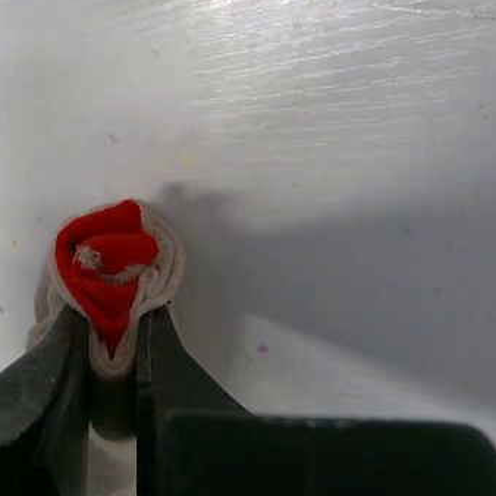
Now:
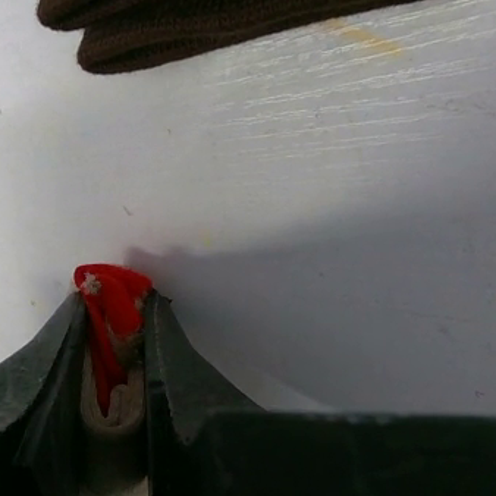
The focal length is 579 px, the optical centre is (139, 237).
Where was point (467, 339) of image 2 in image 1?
[429, 238]
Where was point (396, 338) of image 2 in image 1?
[365, 243]
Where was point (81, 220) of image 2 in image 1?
[66, 152]
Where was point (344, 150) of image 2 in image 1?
[320, 59]
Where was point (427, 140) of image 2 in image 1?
[396, 43]
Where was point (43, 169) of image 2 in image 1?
[29, 101]
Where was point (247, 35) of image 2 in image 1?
out of view
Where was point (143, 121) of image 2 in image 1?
[130, 43]
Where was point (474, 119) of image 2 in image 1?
[439, 20]
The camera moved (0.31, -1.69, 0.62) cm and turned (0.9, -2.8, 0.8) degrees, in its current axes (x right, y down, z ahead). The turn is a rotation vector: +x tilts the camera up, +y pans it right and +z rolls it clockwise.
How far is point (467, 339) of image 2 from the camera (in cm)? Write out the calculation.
Match in image 1: (429, 238)
Lens distortion: small
Corrected for the turn = (429, 238) rotated by (-0.9, 2.8, -0.8) degrees = (465, 243)
Parallax in y = 243 − 339 = -96 px
Pixels from centre = 243 − 237 = 6 px
Depth = (focal length × move down − pixels from centre × move ahead) / parallax = (579 × (-1.69) − 6 × 0.62) / (-96) = (-978.51 − 3.72) / (-96) = -982.23 / (-96) = 10.2 cm
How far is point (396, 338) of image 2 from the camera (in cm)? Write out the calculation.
Match in image 1: (365, 243)
Lens distortion: small
Corrected for the turn = (365, 243) rotated by (-0.9, 2.8, -0.8) degrees = (398, 249)
Parallax in y = 249 − 338 = -89 px
Pixels from centre = 249 − 237 = 12 px
Depth = (focal length × move down − pixels from centre × move ahead) / parallax = (579 × (-1.69) − 12 × 0.62) / (-89) = (-978.51 − 7.44) / (-89) = -985.95 / (-89) = 11.1 cm
